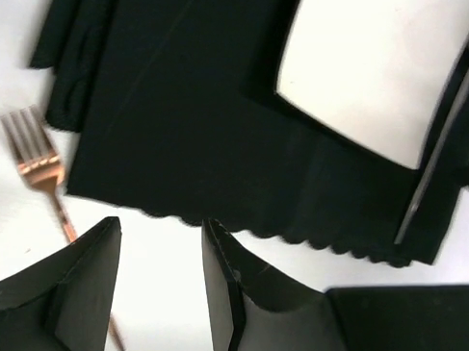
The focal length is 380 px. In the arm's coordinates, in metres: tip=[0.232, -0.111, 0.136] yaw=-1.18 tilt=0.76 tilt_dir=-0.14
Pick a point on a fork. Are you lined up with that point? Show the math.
Fork: pixel (39, 165)
Going straight down, the gripper lands at: (93, 161)
Gap right in the image ≈ -0.035 m
Gap up in the image ≈ -0.001 m
Image right, in the arm's axes = (cos(yaw), sin(yaw)) = (cos(-1.18), sin(-1.18)) = (0.381, -0.925)
Image up, in the arm's axes = (-sin(yaw), cos(yaw)) = (0.925, 0.381)
Move = gap right × image right + gap up × image up = -0.035 × (0.381, -0.925) + (-0.001) × (0.925, 0.381) = (-0.014, 0.032) m
Target = tip + move = (0.232, -0.111) + (-0.014, 0.032) = (0.218, -0.079) m
Distance to move = √((-0.014)² + 0.032²) = 0.035 m
Lined up (within 0.02 m)? 0.035 ≥ 0.02, so no
